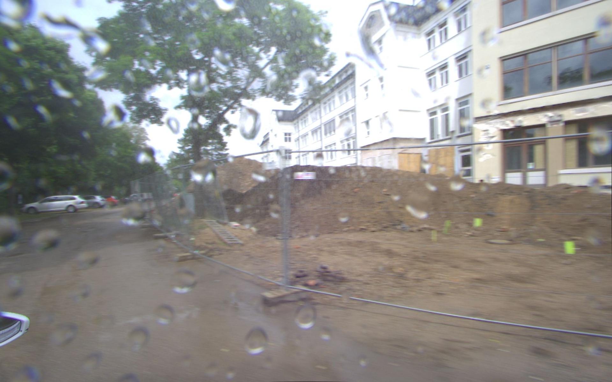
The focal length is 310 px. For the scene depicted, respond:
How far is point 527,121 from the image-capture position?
59.7 feet

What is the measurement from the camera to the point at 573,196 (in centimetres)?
931

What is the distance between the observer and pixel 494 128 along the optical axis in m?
19.3

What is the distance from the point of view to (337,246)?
7.92 meters

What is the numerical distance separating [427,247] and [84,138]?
20.9m

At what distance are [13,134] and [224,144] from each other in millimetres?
11422

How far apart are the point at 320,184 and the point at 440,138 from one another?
22.2m

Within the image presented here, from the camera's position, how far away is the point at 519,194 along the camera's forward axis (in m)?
10.3

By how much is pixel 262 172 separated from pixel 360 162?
608 inches

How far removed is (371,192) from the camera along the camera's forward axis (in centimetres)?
1144

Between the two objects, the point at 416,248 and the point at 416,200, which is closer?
the point at 416,248

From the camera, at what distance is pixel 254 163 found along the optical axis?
2721cm

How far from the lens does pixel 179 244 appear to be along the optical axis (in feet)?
27.7

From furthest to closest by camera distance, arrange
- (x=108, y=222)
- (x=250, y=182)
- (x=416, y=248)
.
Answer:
1. (x=250, y=182)
2. (x=108, y=222)
3. (x=416, y=248)

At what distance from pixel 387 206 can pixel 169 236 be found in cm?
725

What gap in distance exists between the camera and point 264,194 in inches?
564

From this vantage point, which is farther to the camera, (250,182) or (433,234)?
(250,182)

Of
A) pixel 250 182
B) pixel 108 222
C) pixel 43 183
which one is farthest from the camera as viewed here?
pixel 43 183

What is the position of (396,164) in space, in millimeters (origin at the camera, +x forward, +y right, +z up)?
(31644, 9143, 3180)

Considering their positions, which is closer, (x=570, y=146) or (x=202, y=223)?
(x=202, y=223)

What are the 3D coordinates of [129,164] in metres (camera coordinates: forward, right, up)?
(52.91, -29.90, 5.29)

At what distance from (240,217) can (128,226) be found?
4.68m

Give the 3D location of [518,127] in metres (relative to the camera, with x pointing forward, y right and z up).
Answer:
(18.72, 12.70, 4.00)
